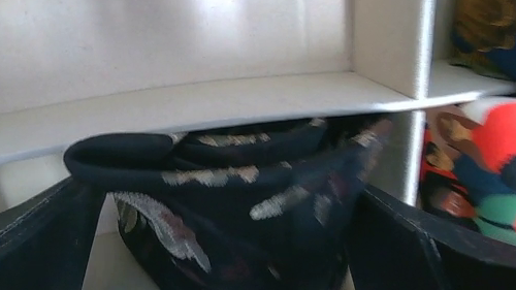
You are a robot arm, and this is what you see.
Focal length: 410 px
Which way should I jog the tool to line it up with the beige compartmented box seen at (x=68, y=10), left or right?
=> Left
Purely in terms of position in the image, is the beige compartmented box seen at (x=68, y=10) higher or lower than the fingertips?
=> Higher
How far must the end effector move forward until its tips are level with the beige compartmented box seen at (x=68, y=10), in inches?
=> 1.6 in
